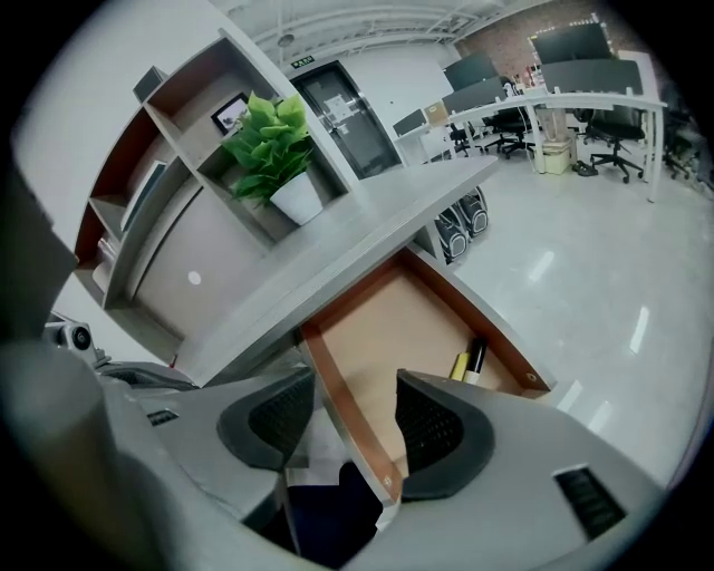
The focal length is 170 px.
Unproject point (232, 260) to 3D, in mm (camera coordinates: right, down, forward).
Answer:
(-395, -77, 463)

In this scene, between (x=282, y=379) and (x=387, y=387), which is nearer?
(x=282, y=379)

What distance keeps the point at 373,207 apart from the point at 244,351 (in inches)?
7.31

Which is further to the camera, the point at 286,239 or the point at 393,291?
the point at 286,239

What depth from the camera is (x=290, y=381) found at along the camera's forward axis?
0.253 feet

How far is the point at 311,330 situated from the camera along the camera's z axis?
22.9 cm

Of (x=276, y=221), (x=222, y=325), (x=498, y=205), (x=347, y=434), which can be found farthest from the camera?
(x=498, y=205)

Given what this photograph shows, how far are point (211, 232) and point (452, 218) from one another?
1120 mm

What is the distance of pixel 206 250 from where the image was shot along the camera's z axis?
422mm

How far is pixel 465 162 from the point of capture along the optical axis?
13.9cm

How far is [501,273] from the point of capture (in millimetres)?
728

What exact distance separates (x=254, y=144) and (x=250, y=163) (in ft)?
0.130

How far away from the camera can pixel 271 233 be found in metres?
0.475

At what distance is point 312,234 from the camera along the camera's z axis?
24.8 centimetres

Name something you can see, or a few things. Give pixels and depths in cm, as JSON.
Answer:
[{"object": "yellow-and-black marker", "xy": [472, 364], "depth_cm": 15.6}, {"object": "open drawer", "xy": [391, 325], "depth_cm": 22.2}]

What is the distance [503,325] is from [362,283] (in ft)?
0.608

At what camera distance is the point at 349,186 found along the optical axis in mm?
368

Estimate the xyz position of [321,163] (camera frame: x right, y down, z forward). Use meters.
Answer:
(-0.085, -0.294, 0.353)
